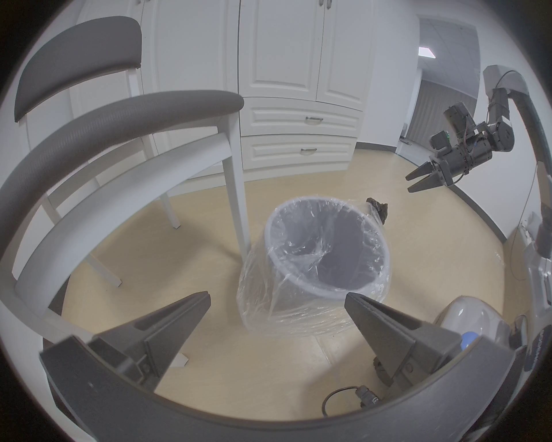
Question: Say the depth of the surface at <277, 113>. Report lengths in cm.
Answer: 62.5 cm

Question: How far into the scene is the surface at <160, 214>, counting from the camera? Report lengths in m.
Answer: 0.620 m

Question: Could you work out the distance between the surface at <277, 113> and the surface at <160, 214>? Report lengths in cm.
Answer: 74.8 cm

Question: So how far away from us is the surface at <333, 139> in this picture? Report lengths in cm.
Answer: 82.6 cm

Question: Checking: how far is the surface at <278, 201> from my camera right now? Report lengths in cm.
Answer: 72.5 cm

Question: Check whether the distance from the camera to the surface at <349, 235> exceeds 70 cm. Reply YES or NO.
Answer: NO

